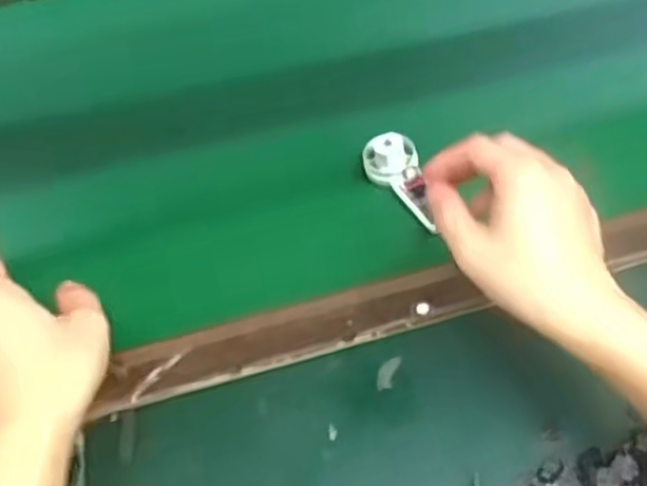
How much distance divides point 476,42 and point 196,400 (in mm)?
430

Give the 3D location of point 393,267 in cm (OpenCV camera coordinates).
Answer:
(4.9, 1.7, 54.7)

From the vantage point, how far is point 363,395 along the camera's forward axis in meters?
0.498

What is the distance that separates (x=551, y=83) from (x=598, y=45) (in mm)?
60

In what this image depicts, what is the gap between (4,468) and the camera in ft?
1.338

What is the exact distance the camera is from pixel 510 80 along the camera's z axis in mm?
750

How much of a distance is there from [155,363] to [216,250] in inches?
3.22

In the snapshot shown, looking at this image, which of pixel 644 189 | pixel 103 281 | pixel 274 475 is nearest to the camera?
pixel 274 475

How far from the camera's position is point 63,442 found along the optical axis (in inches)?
16.71

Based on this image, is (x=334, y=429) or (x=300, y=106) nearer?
(x=334, y=429)

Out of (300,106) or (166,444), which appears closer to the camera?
(166,444)

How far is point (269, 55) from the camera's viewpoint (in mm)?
782

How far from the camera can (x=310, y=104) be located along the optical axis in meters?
0.790

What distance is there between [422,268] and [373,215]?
0.175 feet

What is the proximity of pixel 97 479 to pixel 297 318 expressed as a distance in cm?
14.5

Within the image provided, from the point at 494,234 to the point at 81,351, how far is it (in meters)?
0.224

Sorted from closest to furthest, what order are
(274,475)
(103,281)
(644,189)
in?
(274,475), (103,281), (644,189)

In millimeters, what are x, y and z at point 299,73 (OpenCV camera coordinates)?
(-21, -165, 788)

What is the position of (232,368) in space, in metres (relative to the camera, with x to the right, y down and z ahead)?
(-0.054, 0.078, 0.526)

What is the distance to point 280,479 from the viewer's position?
1.570ft

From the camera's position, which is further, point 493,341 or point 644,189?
point 644,189

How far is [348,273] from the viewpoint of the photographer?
552mm

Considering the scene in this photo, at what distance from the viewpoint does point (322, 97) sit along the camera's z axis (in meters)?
0.788
